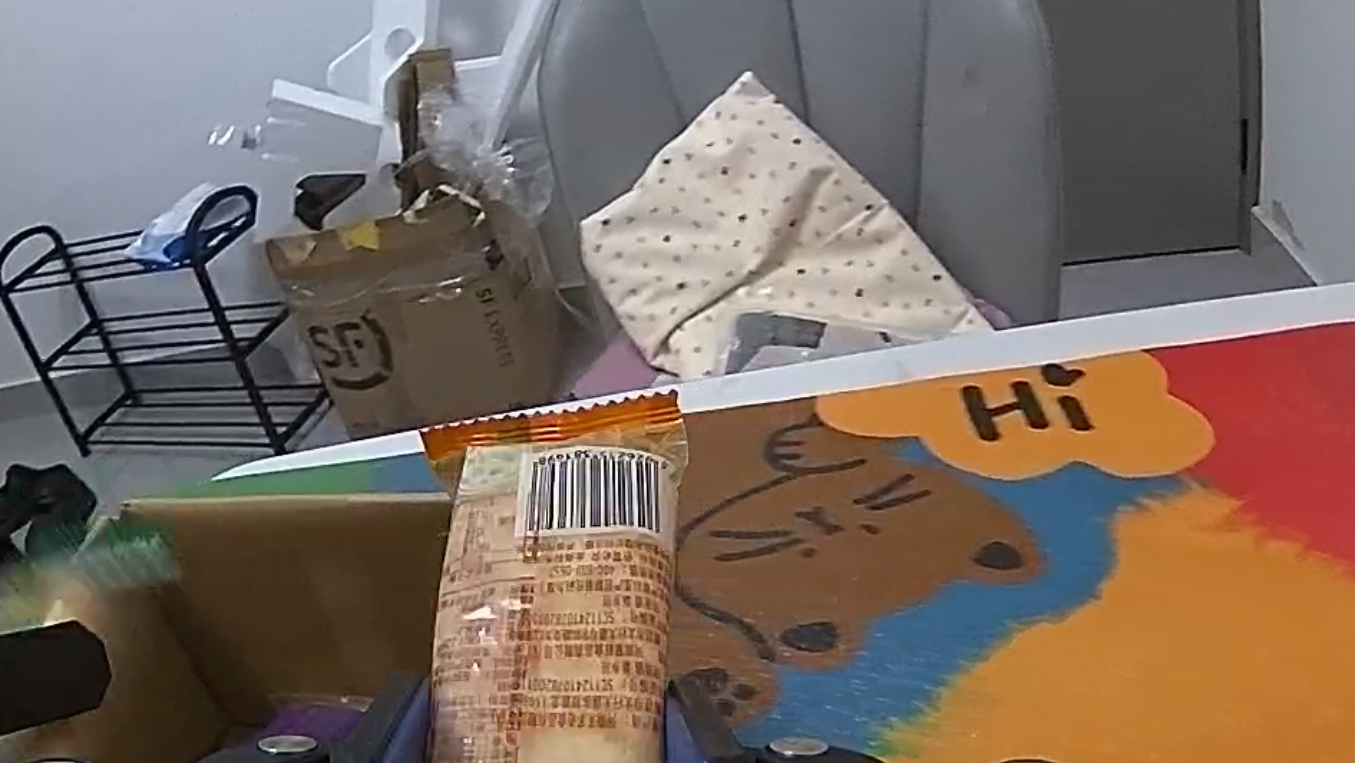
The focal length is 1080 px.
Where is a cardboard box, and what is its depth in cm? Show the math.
Pixel: (429, 314)
Endpoints: (305, 347), (551, 283)
Size in the image = √((551 - 305)² + (347 - 283)²) = 254 px
Actual size ≈ 45.0 cm
Distance from the camera = focal length × actual size / size in the image = 1080 × 45.0 / 254 = 191.3 cm
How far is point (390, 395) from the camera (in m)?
1.90
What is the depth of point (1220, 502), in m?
0.34
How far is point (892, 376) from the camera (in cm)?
45.9
